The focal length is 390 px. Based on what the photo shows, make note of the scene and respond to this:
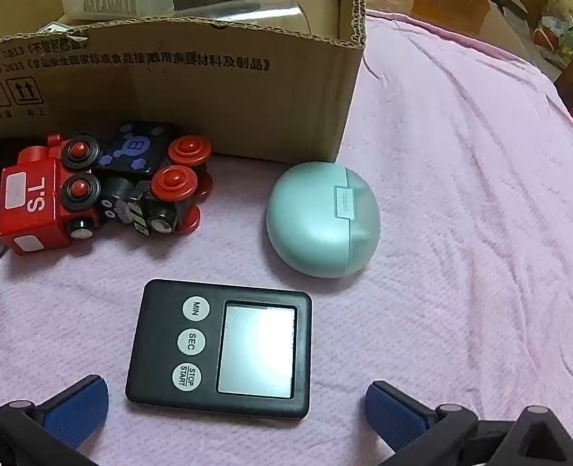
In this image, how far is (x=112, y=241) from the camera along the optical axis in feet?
0.562

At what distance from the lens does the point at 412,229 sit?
0.635ft

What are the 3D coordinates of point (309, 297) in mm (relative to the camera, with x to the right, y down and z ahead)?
(10, 26, 160)

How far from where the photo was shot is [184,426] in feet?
0.430

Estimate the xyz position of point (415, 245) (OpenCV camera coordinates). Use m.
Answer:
(0.064, 0.005, 0.189)

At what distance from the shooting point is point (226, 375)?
137 mm

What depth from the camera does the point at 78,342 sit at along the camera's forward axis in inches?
5.64

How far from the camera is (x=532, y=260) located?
0.630 feet

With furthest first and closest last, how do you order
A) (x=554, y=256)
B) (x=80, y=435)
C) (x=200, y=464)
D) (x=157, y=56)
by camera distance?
(x=554, y=256) > (x=157, y=56) > (x=200, y=464) > (x=80, y=435)

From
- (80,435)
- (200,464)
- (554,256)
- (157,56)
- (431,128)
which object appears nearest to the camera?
(80,435)

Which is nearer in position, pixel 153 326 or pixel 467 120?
pixel 153 326

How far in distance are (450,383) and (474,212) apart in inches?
3.92

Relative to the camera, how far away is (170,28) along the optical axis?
141 mm

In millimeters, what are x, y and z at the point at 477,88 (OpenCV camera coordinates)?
(157, -121, 285)

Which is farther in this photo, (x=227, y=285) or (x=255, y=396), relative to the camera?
(x=227, y=285)

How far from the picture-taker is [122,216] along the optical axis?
0.166 m

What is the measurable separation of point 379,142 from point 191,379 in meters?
0.168

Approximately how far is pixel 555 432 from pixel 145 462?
13.3cm

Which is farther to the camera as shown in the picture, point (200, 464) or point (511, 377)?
point (511, 377)

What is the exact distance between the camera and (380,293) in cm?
17.3

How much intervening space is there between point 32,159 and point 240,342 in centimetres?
12.8

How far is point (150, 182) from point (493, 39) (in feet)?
1.400

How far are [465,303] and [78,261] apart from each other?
18.2cm
